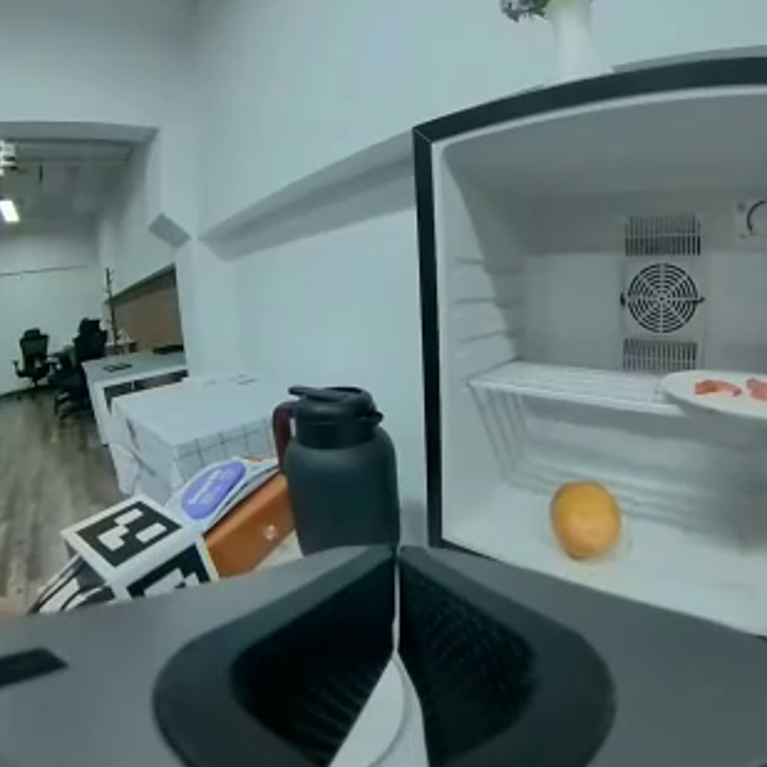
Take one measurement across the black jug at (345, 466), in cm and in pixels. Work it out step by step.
Actual span: about 12.1 cm
Edge pixels: (287, 471), (393, 462)
Span in the image = sqrt((393 - 287)^2 + (471 - 462)^2) = 106 px
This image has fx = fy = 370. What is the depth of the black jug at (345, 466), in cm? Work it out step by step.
Depth = focal length * actual span / span in the image = 370 * 12.1 / 106 = 42.2 cm
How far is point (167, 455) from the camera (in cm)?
87.9
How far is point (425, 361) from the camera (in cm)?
38.0
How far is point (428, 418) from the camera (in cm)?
39.2
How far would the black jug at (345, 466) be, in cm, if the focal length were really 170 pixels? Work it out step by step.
Depth = focal length * actual span / span in the image = 170 * 12.1 / 106 = 19.4 cm
